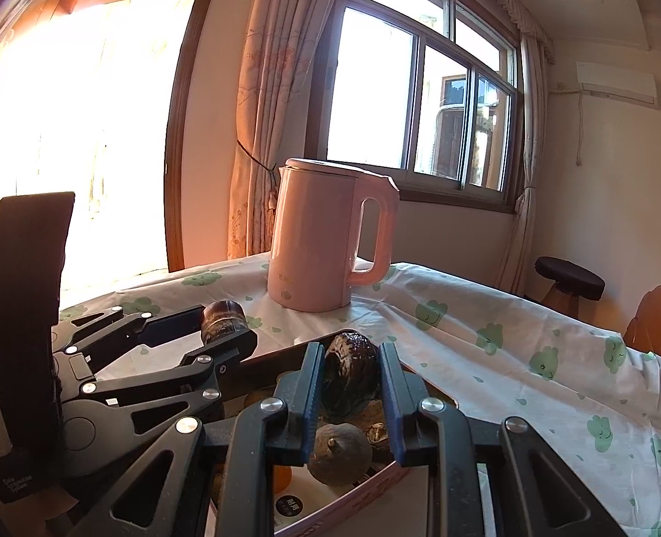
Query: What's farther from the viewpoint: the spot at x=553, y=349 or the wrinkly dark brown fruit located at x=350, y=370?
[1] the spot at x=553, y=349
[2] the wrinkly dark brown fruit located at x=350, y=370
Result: 1
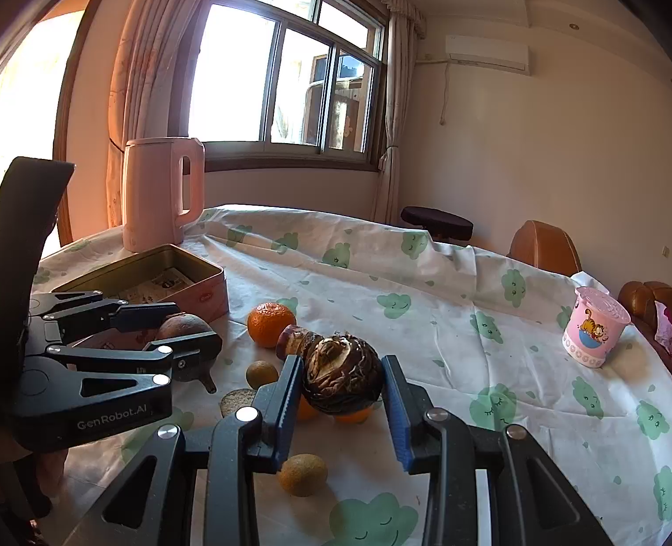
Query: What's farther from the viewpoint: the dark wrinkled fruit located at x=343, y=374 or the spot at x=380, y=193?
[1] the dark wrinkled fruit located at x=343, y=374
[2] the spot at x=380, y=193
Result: 2
